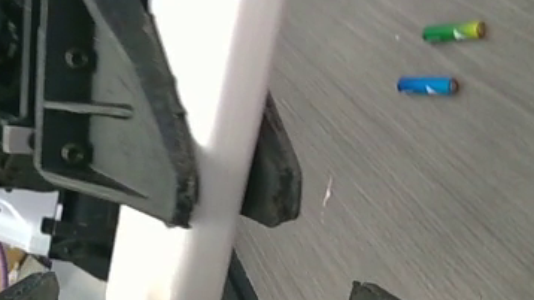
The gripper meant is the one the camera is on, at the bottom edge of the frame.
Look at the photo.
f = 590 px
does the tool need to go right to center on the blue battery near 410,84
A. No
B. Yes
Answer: B. Yes
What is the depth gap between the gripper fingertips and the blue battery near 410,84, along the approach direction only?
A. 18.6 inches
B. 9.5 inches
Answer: B. 9.5 inches
